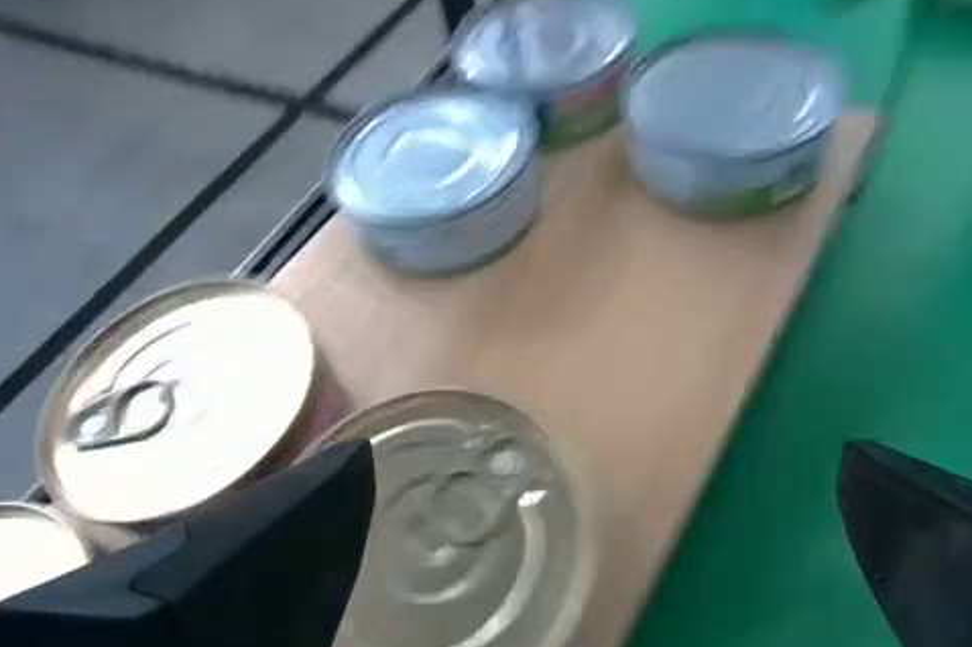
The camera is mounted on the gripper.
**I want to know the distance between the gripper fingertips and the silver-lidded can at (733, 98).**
About 19.6cm straight-line.

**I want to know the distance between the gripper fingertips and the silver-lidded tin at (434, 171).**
About 17.9cm straight-line.

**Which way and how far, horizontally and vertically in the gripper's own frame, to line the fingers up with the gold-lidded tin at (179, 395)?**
Move 12.2cm left and 2.2cm down.

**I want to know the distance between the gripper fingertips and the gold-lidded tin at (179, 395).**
About 14.8cm straight-line.

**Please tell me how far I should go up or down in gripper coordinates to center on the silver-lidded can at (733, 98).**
It's 6.3cm up in the gripper's frame.

